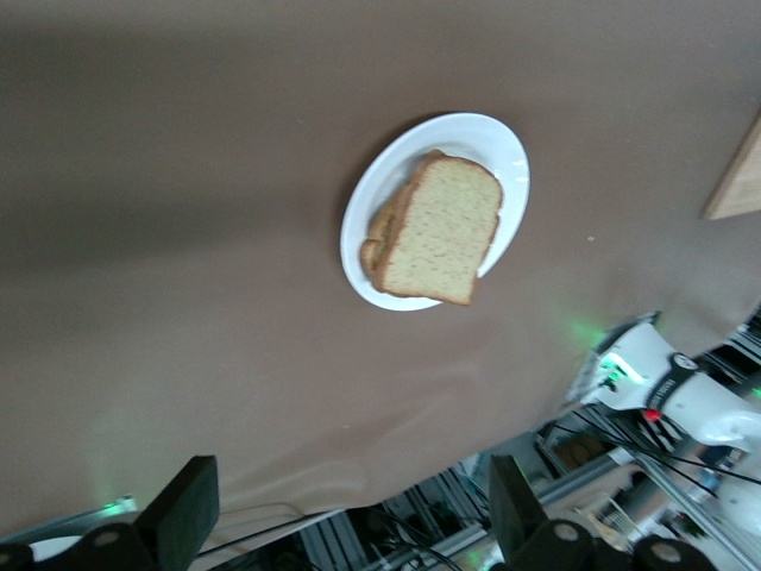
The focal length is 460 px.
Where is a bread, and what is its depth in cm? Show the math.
Location: (429, 250)
Edge pixels: (409, 297), (457, 157)
Size in the image = sqrt((457 - 409)^2 + (297 - 157)^2) = 148 px
True size ≈ 14.1 cm
Distance from the camera = focal length * true size / size in the image = 460 * 14.1 / 148 = 43.8 cm
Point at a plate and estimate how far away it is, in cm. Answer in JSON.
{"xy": [477, 137], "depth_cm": 44.3}
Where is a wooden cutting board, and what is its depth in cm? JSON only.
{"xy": [735, 196], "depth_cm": 81.9}
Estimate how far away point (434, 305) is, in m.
0.598
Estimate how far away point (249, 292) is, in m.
0.446
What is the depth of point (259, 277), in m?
0.442
